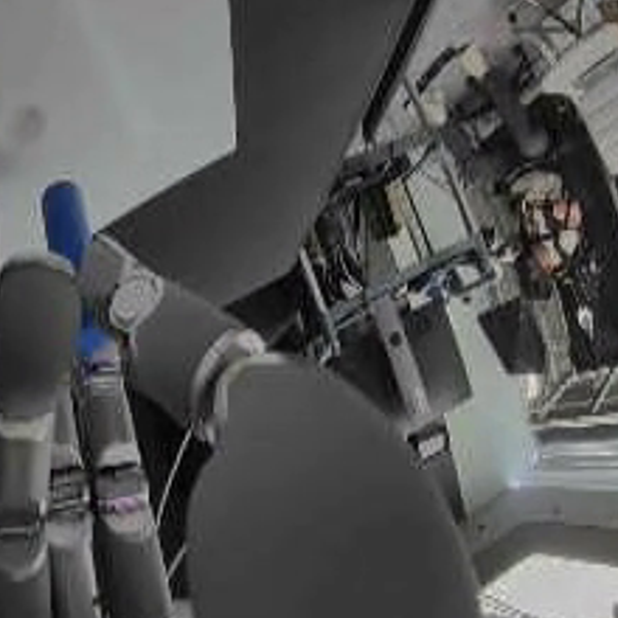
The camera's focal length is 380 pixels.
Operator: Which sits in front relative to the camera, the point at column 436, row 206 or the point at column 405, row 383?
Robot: The point at column 405, row 383
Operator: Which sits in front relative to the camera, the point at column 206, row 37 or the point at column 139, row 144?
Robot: The point at column 206, row 37
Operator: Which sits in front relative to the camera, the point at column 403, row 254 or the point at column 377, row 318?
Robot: The point at column 377, row 318
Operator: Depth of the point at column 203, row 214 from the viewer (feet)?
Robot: Approximately 0.9 ft
